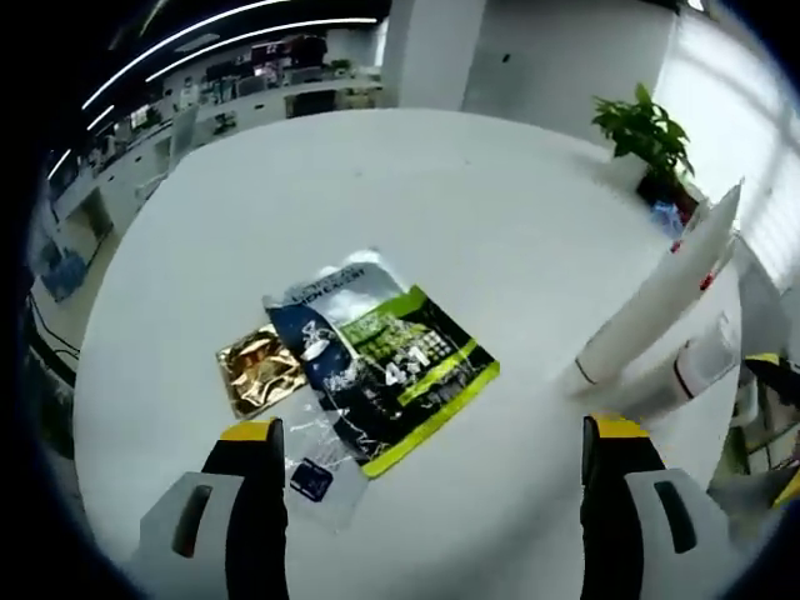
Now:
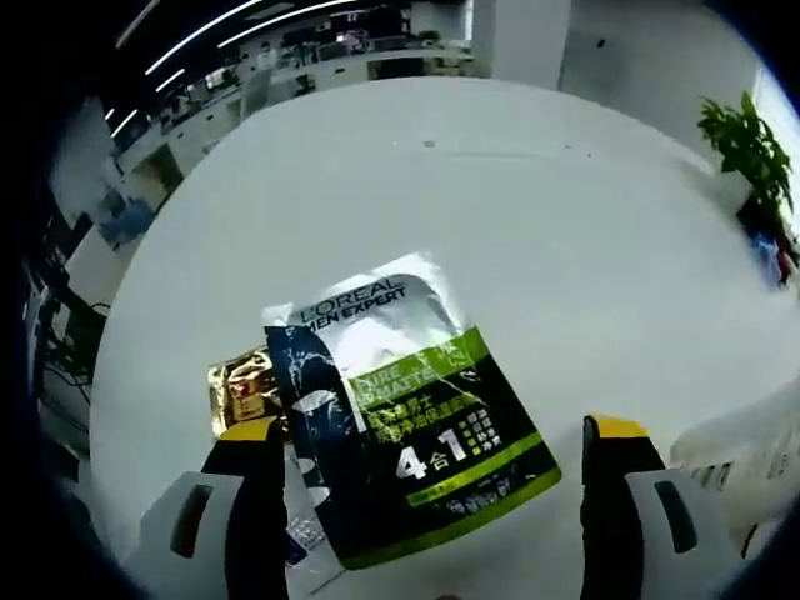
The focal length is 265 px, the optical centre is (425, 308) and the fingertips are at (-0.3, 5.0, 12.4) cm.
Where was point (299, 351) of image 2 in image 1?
[297, 321]
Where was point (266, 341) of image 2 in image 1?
[269, 318]
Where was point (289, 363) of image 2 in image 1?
[291, 330]
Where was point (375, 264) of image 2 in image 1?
[338, 258]
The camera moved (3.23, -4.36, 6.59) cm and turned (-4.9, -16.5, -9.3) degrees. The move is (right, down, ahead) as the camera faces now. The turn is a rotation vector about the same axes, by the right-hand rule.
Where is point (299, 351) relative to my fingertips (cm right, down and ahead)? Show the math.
Same point in image 1: (297, 321)
Lens distortion: small
Corrected for the turn = (297, 321) rotated by (4.9, 16.5, 9.3) degrees = (383, 285)
Disparity in x = 383 - 299 = 84 px
Pixels from centre = 383 - 425 = -42 px
Depth = (focal length × move right - pixels from centre × move ahead) / disparity = (265 × 3.23 - (-42) × 6.59) / 84 = (855.95 - (-276.78)) / 84 = 1132.73 / 84 = 13.5 cm
Right of the camera ≈ -7.1 cm
Down from the camera ≈ 2.5 cm
From the fingertips = (right, down, depth) - fingertips = (-7.1, 2.5, 13.5) - (-0.3, 5.0, 12.4) = (-6.8, -2.5, 1.1) cm
Between the fingers? no
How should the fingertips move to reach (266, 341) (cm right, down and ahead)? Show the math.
Same point in image 1: (269, 318)
Lens distortion: significant, but it mostly cancels in the depth
Corrected for the turn = (269, 318) rotated by (4.9, 16.5, 9.3) degrees = (360, 279)
Disparity in x = 360 - 266 = 94 px
Pixels from centre = 360 - 425 = -65 px
Depth = (focal length × move right - pixels from centre × move ahead) / disparity = (265 × 3.23 - (-65) × 6.59) / 94 = (855.95 - (-428.35)) / 94 = 1284.3 / 94 = 13.7 cm
Right of the camera ≈ -9.5 cm
Down from the camera ≈ 2.0 cm
From the fingertips = (right, down, depth) - fingertips = (-9.5, 2.0, 13.7) - (-0.3, 5.0, 12.4) = (-9.2, -3.0, 1.3) cm
Between the fingers? no
